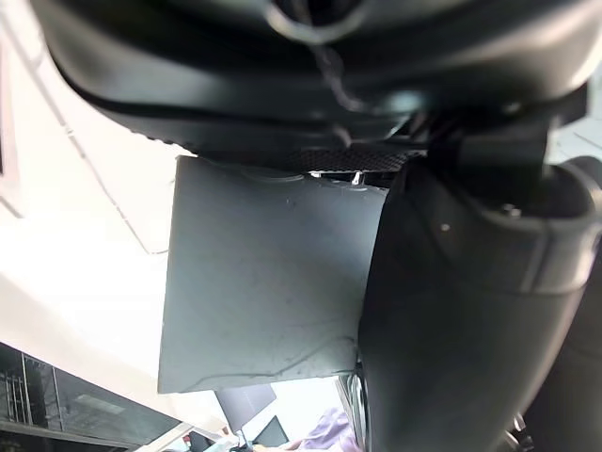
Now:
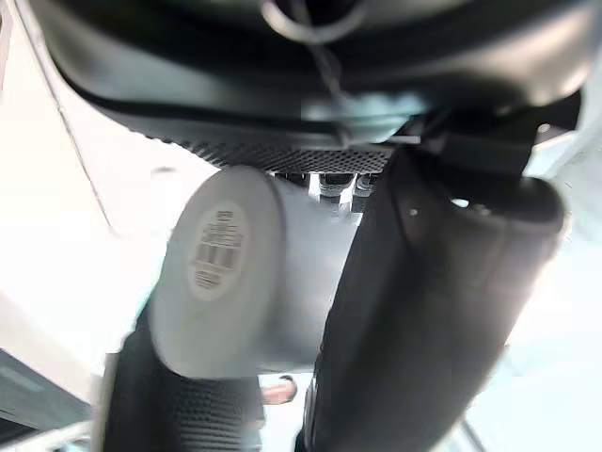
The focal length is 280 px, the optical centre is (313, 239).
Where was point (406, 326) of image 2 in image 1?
moved
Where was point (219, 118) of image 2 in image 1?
on the gripper
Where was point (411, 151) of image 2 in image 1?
on the gripper
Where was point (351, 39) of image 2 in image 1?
on the gripper
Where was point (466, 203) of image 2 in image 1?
moved
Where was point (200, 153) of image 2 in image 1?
on the gripper
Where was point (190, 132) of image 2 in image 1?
on the gripper
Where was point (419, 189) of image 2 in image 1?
on the gripper
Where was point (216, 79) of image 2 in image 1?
on the gripper
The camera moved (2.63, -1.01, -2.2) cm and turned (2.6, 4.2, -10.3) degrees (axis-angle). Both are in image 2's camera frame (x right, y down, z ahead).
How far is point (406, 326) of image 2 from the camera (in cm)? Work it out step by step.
Same point in image 1: it moved, so can't triangulate
Estimated depth ≈ 5.7 cm
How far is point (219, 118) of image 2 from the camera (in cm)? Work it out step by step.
Same point in image 1: it moves with the camera, so can't triangulate
Estimated depth ≈ 5.6 cm
